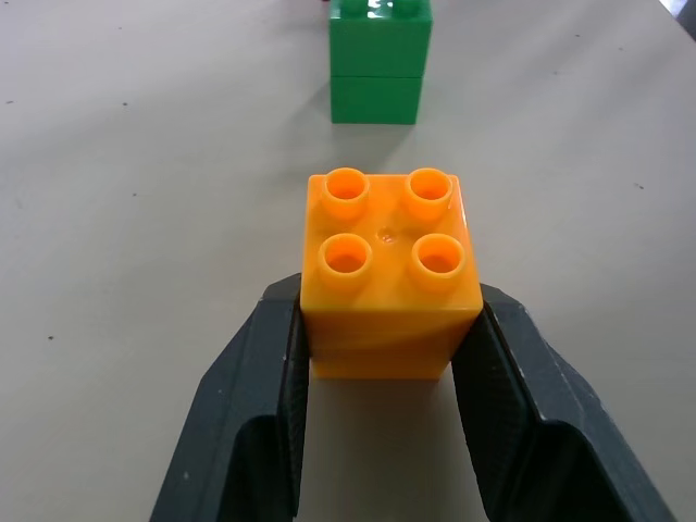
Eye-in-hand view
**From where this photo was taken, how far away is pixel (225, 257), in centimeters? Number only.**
12

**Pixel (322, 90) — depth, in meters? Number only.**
0.17

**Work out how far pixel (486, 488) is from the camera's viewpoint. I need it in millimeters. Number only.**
71

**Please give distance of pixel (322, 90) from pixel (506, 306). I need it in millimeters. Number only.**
126

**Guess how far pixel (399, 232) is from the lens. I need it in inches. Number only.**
3

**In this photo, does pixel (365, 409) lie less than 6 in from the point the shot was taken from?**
Yep.

